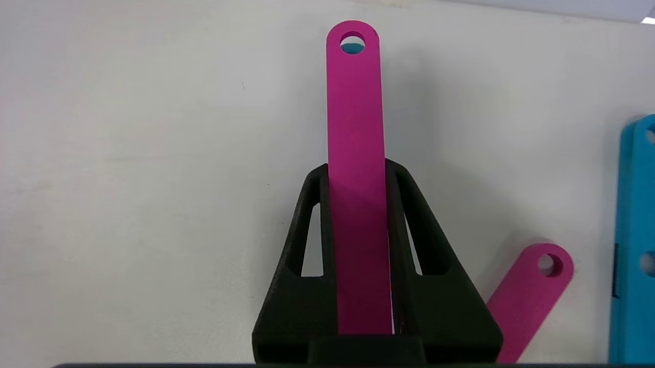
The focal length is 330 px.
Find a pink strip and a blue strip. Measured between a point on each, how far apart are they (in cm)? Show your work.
Pink strip: pixel (353, 127), depth ≈ 12.1 cm
Blue strip: pixel (634, 246), depth ≈ 12.4 cm
Offset across the image ≈ 11.5 cm
Depth offset = 12.4 - 12.1 = 0.3 cm
Straight-line distance = sqrt(offset across the image^2 + depth offset^2) = sqrt(11.5^2 + 0.3^2) = 11.5 cm
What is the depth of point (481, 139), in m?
0.144
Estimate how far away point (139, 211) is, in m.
0.155
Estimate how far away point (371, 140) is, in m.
0.120
